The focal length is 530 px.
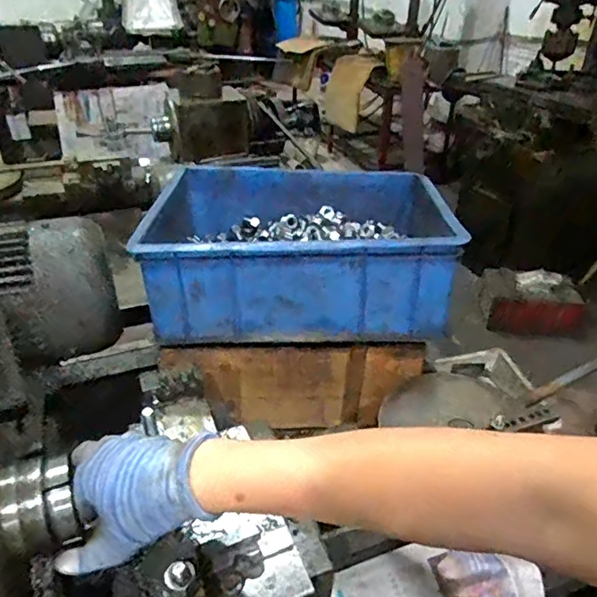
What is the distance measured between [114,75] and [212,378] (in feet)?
7.80

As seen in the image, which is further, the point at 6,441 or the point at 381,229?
the point at 381,229

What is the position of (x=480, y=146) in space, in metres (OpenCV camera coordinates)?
(0.840, -0.701, 2.423)

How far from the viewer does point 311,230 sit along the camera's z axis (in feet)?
2.51

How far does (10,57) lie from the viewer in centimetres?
236.5

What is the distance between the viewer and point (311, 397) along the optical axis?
2.441 ft

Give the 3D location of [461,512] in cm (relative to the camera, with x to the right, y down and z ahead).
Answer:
(8.9, 11.7, 28.7)

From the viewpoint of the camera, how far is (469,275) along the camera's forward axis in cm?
243.8

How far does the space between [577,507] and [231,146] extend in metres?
1.20

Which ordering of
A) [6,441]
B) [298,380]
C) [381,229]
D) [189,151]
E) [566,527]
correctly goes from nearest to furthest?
[566,527]
[6,441]
[298,380]
[381,229]
[189,151]

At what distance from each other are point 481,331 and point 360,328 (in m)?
1.78

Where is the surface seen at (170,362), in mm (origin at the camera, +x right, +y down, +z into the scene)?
(-166, 84, 685)

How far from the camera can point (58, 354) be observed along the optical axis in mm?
692

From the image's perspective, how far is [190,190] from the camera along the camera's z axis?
0.86 meters

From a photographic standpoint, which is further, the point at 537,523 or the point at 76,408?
the point at 76,408

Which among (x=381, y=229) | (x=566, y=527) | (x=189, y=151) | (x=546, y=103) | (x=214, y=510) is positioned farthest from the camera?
(x=546, y=103)

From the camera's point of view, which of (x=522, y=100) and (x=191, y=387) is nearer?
(x=191, y=387)

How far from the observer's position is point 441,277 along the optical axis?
63.0cm

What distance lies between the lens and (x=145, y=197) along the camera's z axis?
124.1 centimetres

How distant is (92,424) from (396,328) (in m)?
1.02

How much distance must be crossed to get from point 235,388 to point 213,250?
21.7 centimetres

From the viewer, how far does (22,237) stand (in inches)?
26.18

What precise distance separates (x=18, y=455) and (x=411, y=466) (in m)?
0.51
